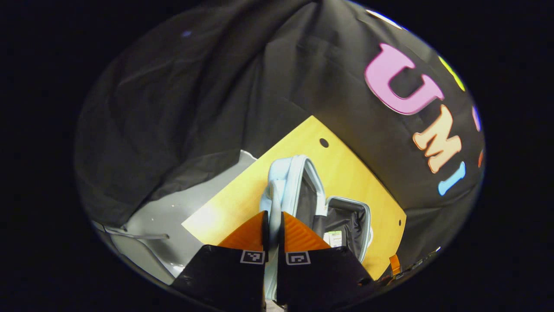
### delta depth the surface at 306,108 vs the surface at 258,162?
approximately 24.4 cm

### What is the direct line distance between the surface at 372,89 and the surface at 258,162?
approximately 53.4 cm

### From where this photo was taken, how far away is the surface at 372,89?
approximately 38.3 cm

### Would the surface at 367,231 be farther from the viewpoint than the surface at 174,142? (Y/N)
N

